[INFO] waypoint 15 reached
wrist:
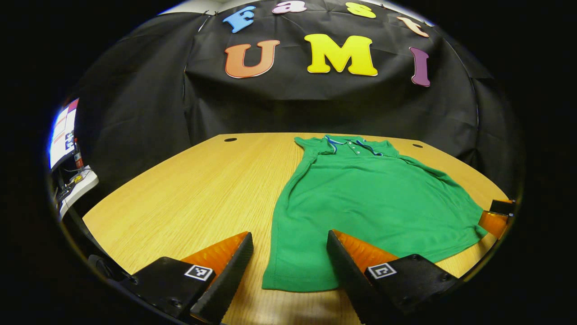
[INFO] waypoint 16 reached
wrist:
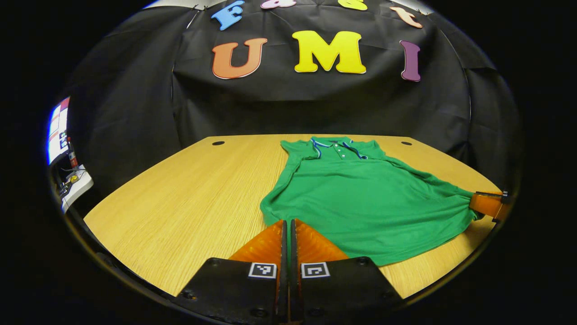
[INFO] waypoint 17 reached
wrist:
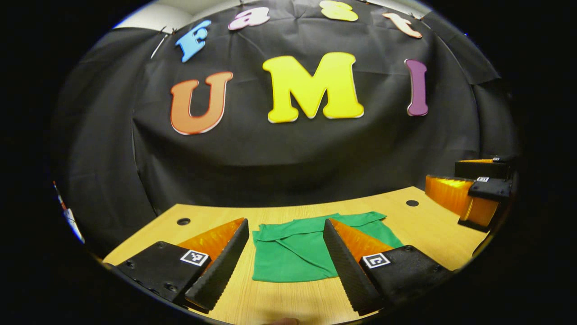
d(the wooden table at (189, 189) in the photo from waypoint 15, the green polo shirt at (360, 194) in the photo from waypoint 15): 0.325 m
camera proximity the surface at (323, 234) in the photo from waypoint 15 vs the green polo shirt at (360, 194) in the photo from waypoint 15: the surface at (323, 234) in the photo from waypoint 15
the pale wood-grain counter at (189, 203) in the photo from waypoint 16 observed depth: 0.221 m
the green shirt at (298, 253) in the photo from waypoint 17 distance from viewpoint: 0.249 m
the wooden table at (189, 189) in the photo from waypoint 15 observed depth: 0.239 m
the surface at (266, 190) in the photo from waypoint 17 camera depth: 0.521 m
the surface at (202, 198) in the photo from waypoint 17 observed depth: 0.529 m
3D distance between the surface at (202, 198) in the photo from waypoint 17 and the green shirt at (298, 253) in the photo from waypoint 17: 0.479 m
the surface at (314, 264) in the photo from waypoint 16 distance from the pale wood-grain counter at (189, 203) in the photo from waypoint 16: 0.257 m
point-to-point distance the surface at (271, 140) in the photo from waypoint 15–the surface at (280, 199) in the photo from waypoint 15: 0.362 m
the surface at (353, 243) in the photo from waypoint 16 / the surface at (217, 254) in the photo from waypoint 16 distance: 0.170 m
